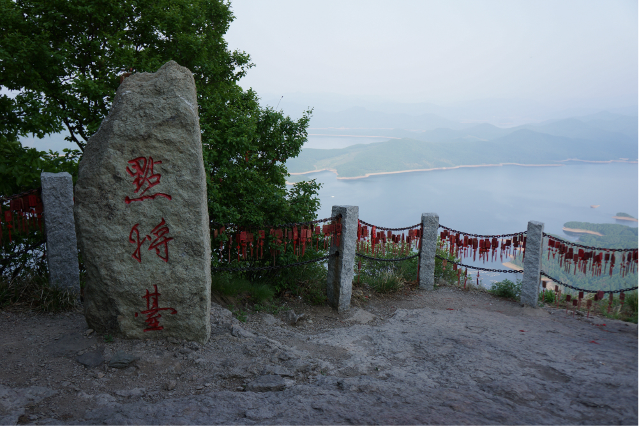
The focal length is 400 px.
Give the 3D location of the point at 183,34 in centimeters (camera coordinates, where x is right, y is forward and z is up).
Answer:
(-208, 607, 273)

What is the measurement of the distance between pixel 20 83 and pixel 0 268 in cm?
267

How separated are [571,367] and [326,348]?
8.17ft

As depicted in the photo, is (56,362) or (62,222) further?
(62,222)

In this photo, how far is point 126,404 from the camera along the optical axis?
10.0ft

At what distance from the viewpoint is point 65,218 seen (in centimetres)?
480

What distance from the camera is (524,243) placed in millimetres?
6453

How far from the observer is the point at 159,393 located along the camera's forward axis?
3.27 m

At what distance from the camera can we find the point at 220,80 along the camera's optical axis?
23.3 feet

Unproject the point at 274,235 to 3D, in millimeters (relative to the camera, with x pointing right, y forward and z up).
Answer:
(-651, 5695, -321)

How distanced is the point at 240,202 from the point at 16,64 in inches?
143

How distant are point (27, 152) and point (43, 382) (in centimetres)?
319

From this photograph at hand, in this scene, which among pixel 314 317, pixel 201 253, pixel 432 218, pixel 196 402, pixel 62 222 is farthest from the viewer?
pixel 432 218

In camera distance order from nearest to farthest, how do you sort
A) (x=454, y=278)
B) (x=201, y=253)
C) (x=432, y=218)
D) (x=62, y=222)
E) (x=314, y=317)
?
(x=201, y=253)
(x=62, y=222)
(x=314, y=317)
(x=432, y=218)
(x=454, y=278)

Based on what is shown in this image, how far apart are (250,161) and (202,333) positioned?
301 centimetres

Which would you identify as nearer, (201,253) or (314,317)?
(201,253)

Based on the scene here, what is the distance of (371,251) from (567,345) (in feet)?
10.8

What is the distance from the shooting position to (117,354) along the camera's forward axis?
3.64 meters

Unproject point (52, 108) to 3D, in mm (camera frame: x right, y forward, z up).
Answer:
(-3783, 5605, 1481)

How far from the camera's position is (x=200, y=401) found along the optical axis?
10.1 ft

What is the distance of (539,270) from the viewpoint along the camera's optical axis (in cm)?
637

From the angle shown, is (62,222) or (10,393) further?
(62,222)

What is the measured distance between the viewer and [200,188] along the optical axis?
148 inches
